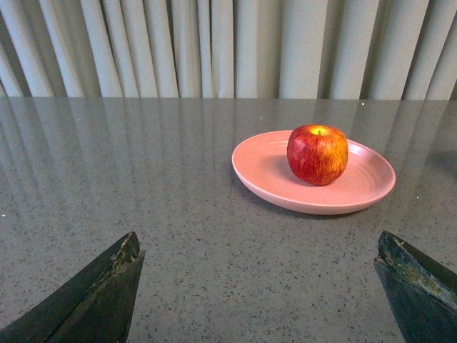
Question: Would a small pan to the left move the apple closer to the edge of the picture?
Answer: yes

Question: Suppose I mirror this picture across its vertical axis. Would the apple then appear on the left or right?
Answer: left

